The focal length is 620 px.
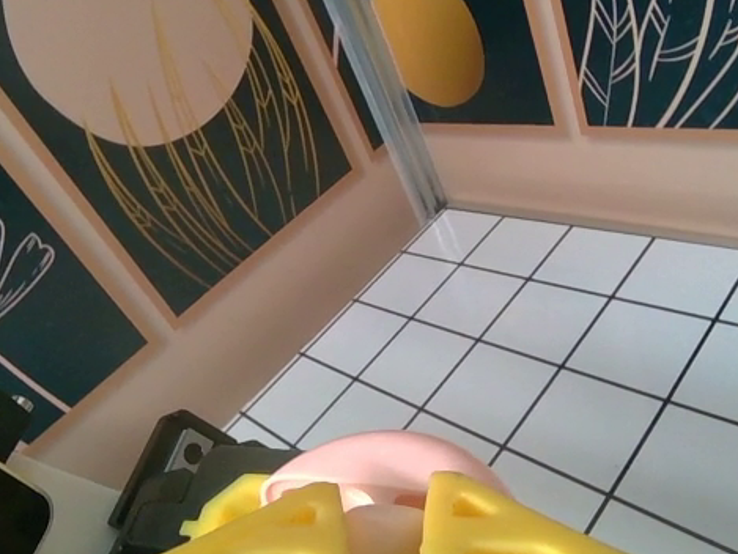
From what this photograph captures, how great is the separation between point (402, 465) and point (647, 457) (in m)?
0.448

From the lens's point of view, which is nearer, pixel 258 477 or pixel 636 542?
pixel 258 477

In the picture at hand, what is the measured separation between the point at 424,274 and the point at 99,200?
1.260 ft

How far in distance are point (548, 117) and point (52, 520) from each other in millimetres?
682

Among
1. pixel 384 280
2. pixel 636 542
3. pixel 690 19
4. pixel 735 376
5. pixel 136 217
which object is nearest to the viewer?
pixel 636 542

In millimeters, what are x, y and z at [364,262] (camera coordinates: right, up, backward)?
(-7, 21, -889)

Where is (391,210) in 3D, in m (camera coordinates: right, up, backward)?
(0.032, 0.097, -0.913)

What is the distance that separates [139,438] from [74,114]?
36.0 centimetres

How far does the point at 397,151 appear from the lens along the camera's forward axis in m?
0.888

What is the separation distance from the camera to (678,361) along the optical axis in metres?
0.537

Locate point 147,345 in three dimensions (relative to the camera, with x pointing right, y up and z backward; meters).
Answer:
(-0.252, -0.078, -0.702)

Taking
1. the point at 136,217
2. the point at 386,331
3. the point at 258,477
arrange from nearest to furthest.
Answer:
the point at 258,477, the point at 136,217, the point at 386,331

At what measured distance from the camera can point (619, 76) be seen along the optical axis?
0.618 m

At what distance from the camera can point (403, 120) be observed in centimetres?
86.6

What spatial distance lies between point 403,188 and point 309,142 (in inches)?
7.05

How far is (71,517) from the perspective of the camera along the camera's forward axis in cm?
15.0

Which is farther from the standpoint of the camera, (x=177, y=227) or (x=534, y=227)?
(x=534, y=227)

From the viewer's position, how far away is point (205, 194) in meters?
0.719

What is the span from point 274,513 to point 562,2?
2.095ft

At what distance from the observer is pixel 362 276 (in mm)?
852

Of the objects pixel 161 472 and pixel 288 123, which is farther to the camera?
pixel 288 123

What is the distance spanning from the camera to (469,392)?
0.605 metres

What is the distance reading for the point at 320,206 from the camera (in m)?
0.830
